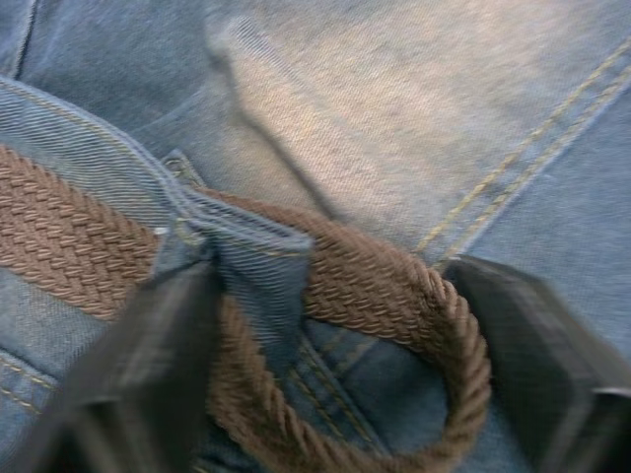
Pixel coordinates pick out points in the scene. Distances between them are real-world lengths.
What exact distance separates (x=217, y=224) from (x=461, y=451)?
6.9cm

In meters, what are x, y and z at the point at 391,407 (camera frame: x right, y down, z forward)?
(0.019, 0.043, 0.095)

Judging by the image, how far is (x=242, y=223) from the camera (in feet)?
0.31

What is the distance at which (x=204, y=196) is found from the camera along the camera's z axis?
10.3cm

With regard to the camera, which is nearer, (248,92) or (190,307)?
(190,307)

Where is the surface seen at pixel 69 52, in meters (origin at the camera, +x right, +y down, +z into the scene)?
(-0.085, -0.062, 0.132)

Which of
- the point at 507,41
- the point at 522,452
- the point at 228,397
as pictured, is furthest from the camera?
the point at 507,41

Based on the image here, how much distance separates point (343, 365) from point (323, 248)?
29 mm

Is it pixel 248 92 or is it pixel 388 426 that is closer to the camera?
pixel 388 426

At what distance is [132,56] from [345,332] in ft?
0.38

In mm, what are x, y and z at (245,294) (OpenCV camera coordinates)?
(-17, 15, 92)

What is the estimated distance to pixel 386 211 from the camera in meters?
0.10

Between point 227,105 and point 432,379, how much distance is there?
9.9 centimetres

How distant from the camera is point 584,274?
0.09m

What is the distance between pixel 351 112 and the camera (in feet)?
0.38

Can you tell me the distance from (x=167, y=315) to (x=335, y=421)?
52 millimetres

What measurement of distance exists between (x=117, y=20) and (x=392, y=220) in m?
0.12

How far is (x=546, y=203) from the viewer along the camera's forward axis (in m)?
0.10

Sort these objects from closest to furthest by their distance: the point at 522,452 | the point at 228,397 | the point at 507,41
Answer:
the point at 522,452 → the point at 228,397 → the point at 507,41

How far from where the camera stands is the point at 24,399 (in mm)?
100

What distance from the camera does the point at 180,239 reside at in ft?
0.30

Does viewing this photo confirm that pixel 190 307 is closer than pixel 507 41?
Yes

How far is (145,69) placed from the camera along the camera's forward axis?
0.424 feet
